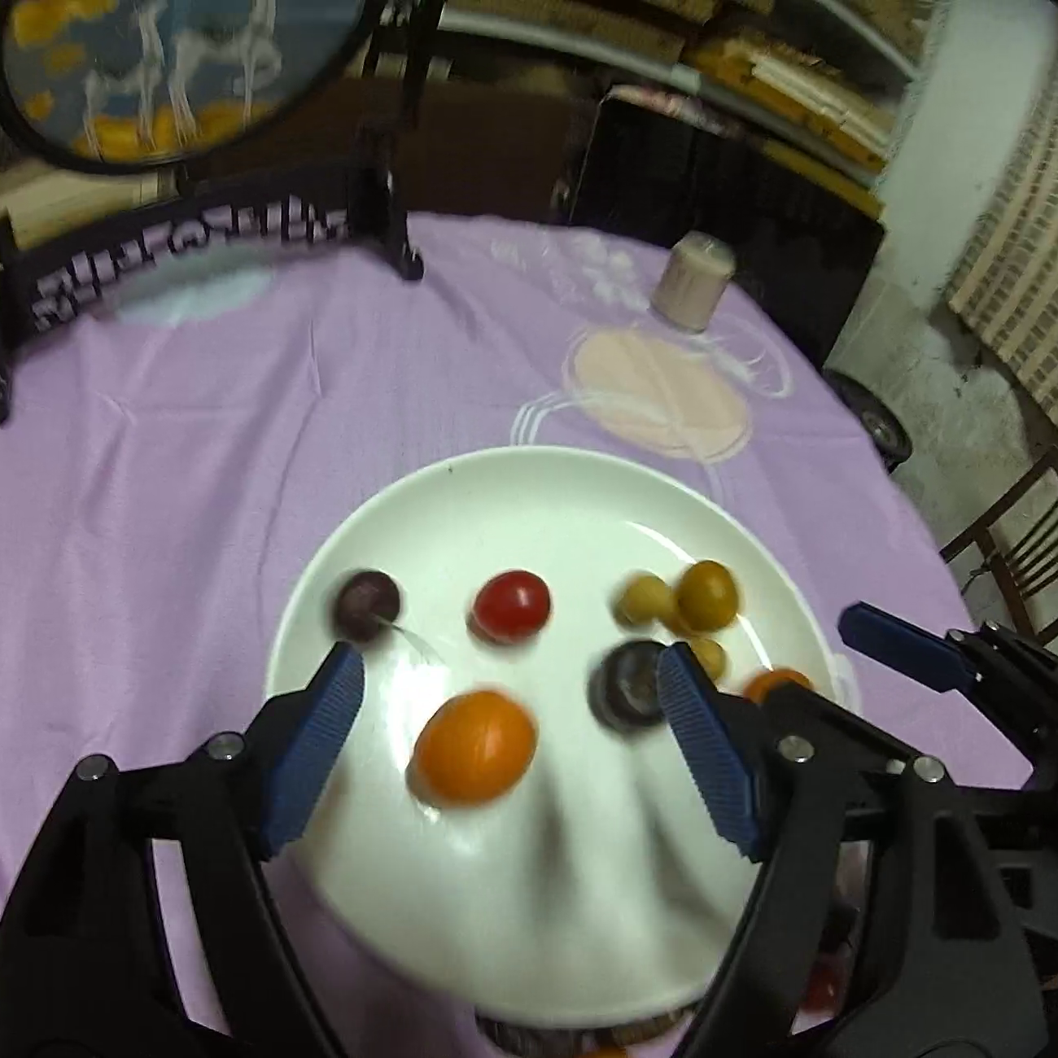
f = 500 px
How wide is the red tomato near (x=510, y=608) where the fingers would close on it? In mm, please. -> 33 mm
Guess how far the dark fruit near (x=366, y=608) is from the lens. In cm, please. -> 17.6 cm
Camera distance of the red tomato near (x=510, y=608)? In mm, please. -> 197 mm
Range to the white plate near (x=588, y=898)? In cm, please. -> 15.2 cm
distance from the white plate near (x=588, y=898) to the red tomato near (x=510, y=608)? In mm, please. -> 125 mm
